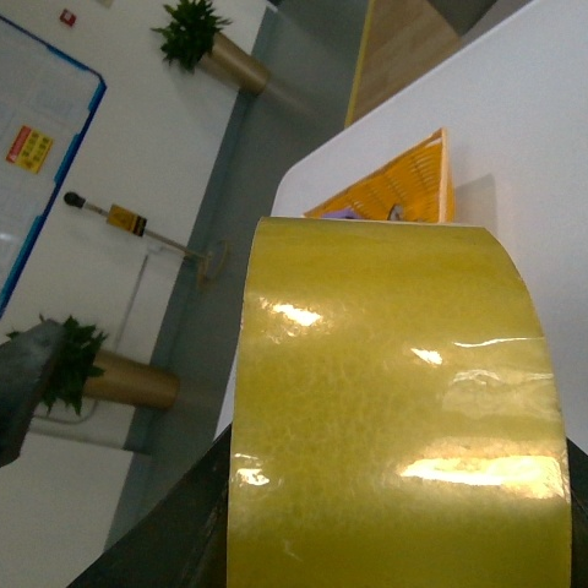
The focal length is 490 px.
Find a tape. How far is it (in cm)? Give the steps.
Position in the image: (399, 458)
Endpoints: (235, 403), (557, 403)
Span in the image = 557 − 235 = 322 px
Physical span ≈ 4.7 cm
Depth = focal length × physical span ÷ span in the image = 490 × 4.7 ÷ 322 = 7.2 cm
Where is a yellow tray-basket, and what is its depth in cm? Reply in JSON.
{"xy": [410, 189], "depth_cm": 59.9}
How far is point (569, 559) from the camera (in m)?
0.069
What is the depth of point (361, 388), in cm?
7.1
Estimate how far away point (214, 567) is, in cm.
6.4
